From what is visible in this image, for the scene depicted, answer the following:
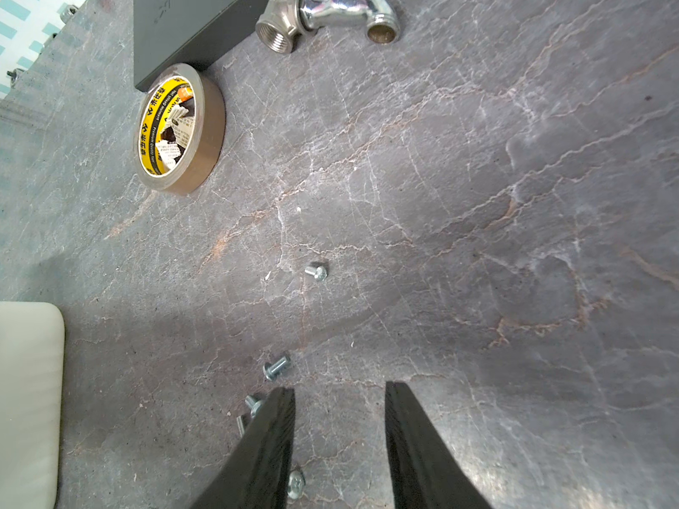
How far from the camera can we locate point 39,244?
1.326 feet

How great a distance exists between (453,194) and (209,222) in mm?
186

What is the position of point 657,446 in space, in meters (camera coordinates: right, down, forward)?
(0.115, 0.065, 0.105)

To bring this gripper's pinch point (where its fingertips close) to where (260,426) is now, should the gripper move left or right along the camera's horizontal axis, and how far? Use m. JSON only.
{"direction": "left", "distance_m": 0.022}

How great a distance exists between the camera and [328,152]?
183 mm

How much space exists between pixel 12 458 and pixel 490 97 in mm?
490

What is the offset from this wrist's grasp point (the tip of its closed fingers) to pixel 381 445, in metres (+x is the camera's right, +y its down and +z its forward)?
(0.021, 0.045, 0.055)

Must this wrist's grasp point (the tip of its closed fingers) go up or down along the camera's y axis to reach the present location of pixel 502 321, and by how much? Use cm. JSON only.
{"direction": "up", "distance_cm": 1.9}

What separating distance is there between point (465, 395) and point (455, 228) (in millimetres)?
74

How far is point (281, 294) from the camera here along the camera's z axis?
19.1 cm

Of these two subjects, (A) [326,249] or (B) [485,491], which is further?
(A) [326,249]

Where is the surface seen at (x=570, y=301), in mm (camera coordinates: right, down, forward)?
(96, 18, 119)

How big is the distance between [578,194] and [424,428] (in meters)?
0.112

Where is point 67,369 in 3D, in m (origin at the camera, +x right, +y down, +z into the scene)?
(-0.309, 0.122, 0.327)

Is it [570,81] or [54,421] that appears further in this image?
[54,421]

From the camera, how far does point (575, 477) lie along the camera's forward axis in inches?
4.53

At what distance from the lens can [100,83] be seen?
35.8cm

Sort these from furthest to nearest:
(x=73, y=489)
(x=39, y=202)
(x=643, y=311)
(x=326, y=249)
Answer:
(x=39, y=202) > (x=73, y=489) > (x=326, y=249) > (x=643, y=311)

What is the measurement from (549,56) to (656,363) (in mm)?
127

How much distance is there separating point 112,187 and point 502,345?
391mm

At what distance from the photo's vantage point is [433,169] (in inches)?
5.92

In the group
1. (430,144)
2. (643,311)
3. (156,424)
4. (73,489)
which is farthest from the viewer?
(73,489)

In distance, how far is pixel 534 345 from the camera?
0.124m

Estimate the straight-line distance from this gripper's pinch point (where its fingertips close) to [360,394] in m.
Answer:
0.068

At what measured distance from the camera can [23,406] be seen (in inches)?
11.55

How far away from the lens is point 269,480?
0.248 feet

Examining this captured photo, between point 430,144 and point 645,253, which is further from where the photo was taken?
point 430,144
